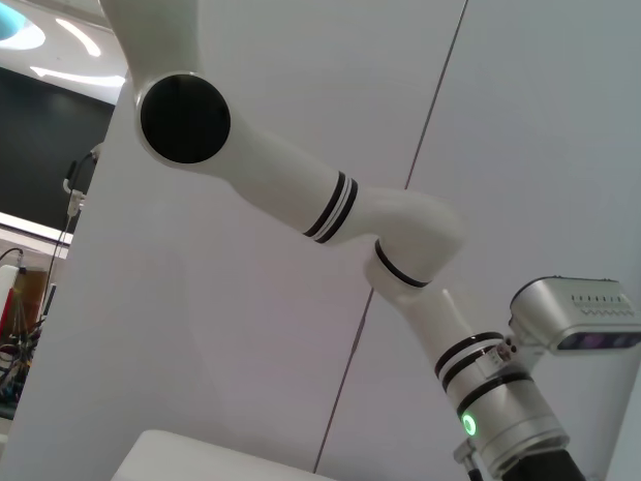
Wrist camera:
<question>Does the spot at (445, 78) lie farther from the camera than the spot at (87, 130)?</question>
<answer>no</answer>
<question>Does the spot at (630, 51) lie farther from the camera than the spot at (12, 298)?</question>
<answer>no</answer>
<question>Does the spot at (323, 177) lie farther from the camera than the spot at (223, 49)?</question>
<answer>no</answer>
